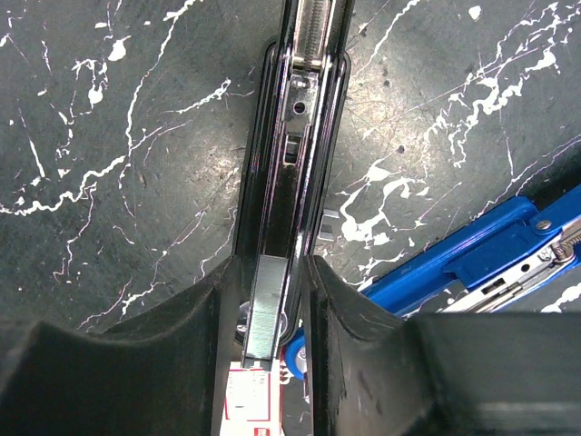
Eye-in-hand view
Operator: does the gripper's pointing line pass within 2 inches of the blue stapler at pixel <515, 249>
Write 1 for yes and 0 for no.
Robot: 0
